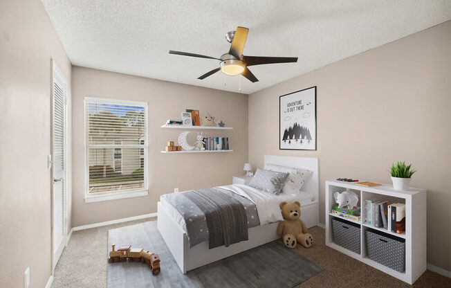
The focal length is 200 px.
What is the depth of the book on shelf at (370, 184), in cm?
241.8
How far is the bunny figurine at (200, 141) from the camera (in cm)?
414.8
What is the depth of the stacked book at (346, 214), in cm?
251.8
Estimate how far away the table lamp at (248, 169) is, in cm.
459.8
